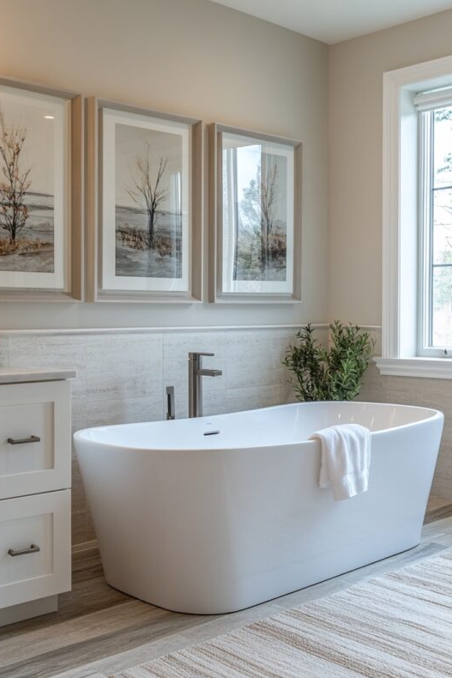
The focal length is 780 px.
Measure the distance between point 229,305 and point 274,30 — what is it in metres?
1.56

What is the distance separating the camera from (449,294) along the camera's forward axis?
172 inches

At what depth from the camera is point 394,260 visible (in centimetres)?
439

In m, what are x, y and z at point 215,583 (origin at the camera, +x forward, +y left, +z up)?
(2.63, 0.03, -0.82)

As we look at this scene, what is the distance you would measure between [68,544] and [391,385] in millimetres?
2367

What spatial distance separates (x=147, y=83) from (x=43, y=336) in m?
1.32

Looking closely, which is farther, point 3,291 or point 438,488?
point 438,488

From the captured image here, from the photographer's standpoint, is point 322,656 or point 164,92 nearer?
point 322,656

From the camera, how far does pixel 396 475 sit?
128 inches

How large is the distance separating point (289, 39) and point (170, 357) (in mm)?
1999

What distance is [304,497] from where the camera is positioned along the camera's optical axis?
9.23ft

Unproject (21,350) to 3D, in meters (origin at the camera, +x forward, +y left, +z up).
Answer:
(3.19, 0.84, -0.05)

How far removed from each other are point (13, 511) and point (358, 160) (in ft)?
9.82

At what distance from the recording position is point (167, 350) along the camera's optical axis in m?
3.75

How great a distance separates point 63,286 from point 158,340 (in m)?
0.57

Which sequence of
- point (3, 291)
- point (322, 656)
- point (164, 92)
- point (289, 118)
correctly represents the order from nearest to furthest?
1. point (322, 656)
2. point (3, 291)
3. point (164, 92)
4. point (289, 118)

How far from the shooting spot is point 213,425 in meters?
3.59

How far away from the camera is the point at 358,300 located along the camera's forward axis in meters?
4.60

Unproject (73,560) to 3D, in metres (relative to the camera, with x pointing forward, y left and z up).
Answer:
(3.24, 0.64, -0.93)

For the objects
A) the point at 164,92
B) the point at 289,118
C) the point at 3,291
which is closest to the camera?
the point at 3,291

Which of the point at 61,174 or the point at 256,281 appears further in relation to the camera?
the point at 256,281

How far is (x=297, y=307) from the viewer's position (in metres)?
4.51

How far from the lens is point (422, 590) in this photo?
9.60 feet
